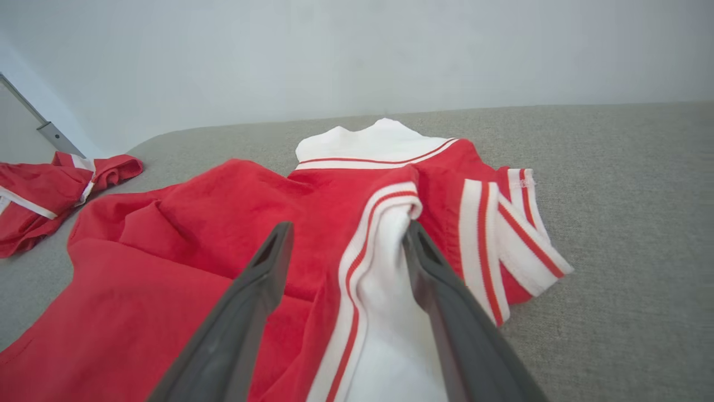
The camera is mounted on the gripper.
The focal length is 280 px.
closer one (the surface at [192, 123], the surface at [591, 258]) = surface at [591, 258]
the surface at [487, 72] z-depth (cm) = 41
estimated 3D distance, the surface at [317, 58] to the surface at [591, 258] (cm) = 47
